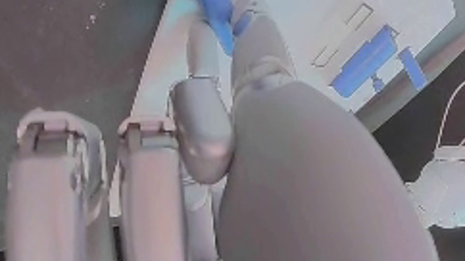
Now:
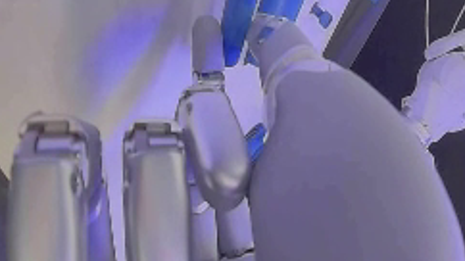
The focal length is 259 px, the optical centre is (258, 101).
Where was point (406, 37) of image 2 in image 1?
[417, 137]
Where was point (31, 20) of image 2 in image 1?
out of view
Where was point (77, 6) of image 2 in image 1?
out of view
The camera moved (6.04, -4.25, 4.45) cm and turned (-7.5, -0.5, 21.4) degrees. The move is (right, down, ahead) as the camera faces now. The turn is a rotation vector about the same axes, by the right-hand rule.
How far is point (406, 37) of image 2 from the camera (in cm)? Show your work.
Match in image 1: (417, 137)
Lens distortion: too large to triangulate
Depth ≈ 67.5 cm
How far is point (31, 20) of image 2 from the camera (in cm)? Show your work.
Match in image 1: out of view, so can't triangulate
Depth ≈ 7.0 cm
